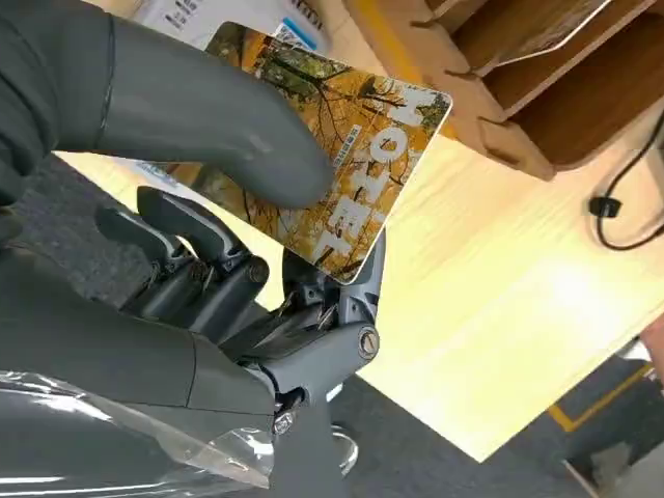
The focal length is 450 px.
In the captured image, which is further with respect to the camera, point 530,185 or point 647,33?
point 530,185

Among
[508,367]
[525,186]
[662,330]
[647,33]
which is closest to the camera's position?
[647,33]

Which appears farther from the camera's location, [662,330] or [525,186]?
[662,330]

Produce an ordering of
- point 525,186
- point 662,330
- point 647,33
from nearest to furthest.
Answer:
point 647,33 → point 525,186 → point 662,330

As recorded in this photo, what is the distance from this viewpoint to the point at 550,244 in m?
0.423

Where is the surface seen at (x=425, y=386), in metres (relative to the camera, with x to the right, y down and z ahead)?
(0.098, 0.143, 0.468)

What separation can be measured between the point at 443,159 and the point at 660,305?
39.0 cm

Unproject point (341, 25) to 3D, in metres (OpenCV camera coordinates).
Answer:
(0.006, -0.139, 0.278)

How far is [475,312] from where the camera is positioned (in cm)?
43.7

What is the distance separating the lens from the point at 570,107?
0.723 ft

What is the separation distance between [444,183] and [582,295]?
0.239 m

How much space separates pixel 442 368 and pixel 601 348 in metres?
0.221

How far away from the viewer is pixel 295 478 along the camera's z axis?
3.596ft

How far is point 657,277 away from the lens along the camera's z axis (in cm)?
51.1

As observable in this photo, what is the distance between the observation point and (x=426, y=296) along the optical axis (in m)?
0.405

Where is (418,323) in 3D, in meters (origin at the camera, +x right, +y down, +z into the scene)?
(0.080, 0.069, 0.419)

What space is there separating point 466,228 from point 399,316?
0.098m

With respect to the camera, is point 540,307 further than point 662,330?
No

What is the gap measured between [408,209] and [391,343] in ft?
0.448

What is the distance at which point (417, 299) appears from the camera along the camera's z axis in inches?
15.89

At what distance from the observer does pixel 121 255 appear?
1.120 metres

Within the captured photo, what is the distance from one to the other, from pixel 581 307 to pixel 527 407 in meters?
0.143

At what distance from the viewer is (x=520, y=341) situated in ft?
1.579
